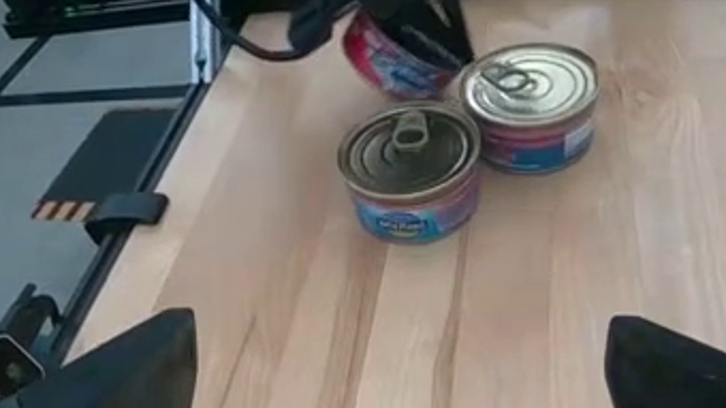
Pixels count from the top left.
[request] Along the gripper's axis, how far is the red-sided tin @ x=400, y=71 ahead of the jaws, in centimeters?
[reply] 38.4 centimeters forward.
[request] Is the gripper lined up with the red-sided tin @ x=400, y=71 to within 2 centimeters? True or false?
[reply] False.
